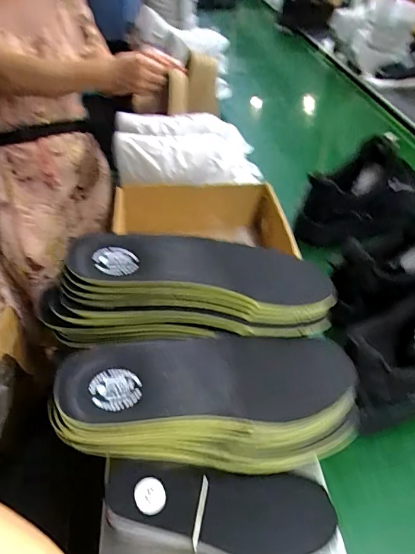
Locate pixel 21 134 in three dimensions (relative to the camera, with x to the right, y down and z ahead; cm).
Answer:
(-48.0, -36.8, 103.1)

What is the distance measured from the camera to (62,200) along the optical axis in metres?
1.046

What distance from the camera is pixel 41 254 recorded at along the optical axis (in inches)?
39.29

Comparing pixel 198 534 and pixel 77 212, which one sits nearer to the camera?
pixel 198 534

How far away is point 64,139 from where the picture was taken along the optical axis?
1011 millimetres

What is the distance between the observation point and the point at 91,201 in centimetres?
101.8

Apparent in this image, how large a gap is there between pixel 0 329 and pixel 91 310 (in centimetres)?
63.3

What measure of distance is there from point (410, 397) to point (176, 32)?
40.44 inches

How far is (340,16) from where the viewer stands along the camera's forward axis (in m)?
1.496

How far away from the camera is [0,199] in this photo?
3.299 ft

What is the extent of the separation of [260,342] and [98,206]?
0.718 meters

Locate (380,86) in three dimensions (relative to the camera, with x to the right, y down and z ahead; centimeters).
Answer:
(59.5, -65.1, 137.0)

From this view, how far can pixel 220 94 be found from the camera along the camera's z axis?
1128mm

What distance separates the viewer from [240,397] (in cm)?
36.9

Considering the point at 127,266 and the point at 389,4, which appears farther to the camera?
the point at 389,4

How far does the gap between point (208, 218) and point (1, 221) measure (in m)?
0.562

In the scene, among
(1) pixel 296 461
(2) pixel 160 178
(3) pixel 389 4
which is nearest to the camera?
(1) pixel 296 461

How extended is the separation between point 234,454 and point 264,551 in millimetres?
80

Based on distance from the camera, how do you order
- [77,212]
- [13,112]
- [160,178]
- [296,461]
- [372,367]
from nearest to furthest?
[296,461] → [372,367] → [160,178] → [13,112] → [77,212]

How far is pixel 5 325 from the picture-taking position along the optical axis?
37.02 inches

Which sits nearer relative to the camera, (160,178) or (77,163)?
(160,178)

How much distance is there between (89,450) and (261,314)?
0.219m

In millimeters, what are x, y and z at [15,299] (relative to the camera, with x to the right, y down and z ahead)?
(-526, 63, 1096)
